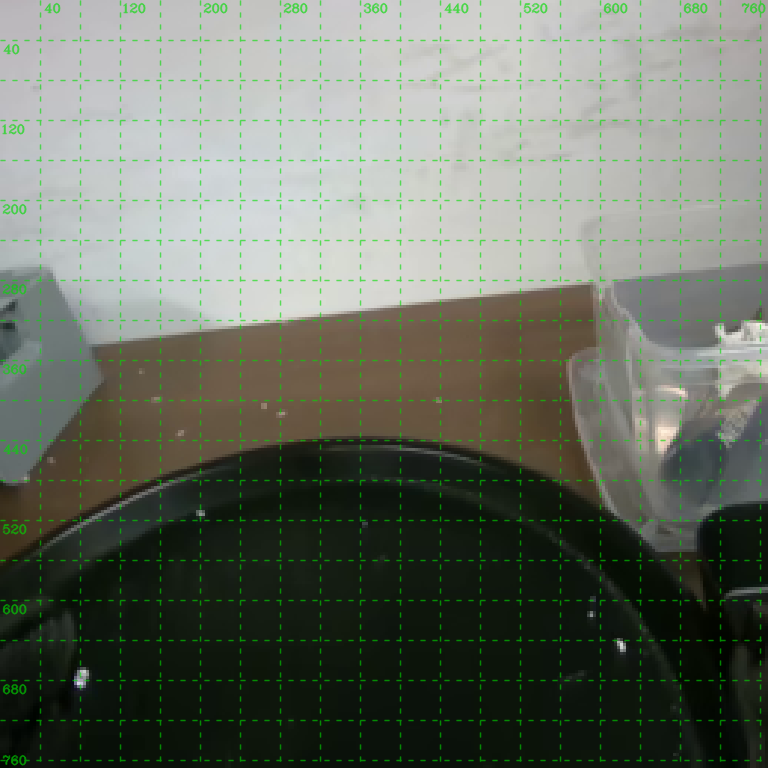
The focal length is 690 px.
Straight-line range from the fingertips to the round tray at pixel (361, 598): 238 mm.
